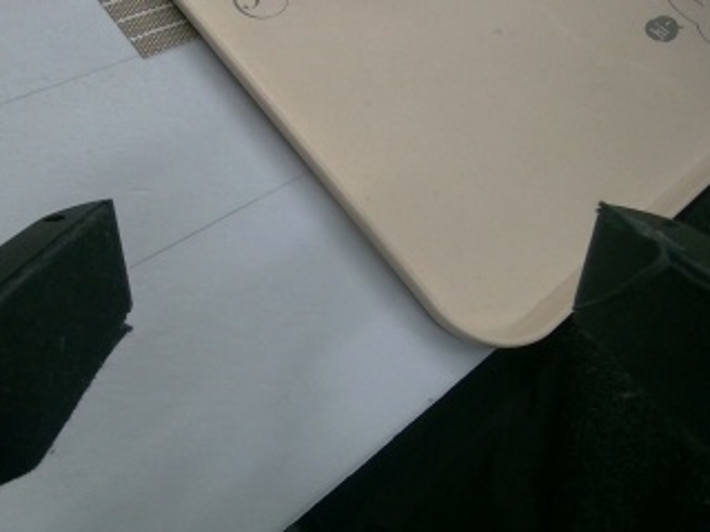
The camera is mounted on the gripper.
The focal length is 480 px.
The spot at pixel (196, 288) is 0 centimeters above the table.
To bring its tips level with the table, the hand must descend 8 centimeters.
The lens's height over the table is 17 centimeters.
